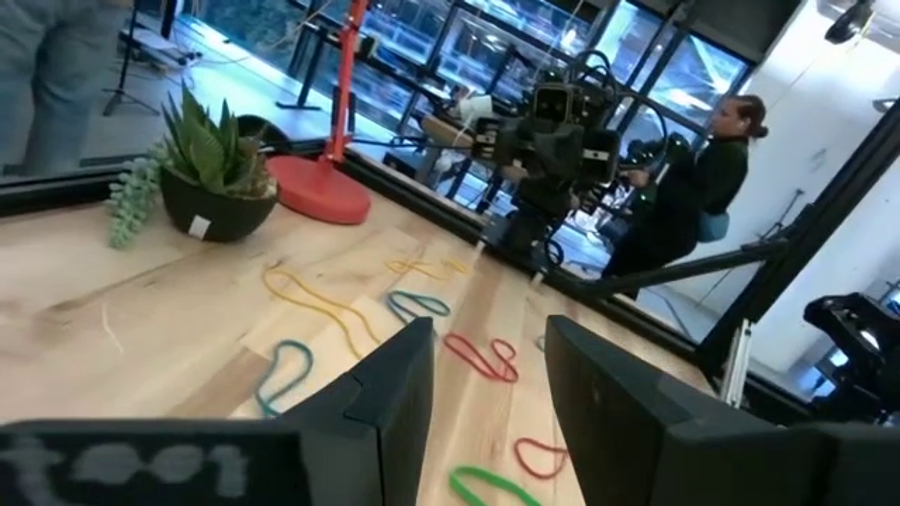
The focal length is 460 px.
**Question:** Splitting the photo down the middle, which half would be safe to throw away if the potted plant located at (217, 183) is needed, right or left?
A: right
B: left
**Answer:** A

**Question:** Scanning this image left to right, as in English, would you reach the potted plant after or before the centre?
A: before
B: after
**Answer:** A

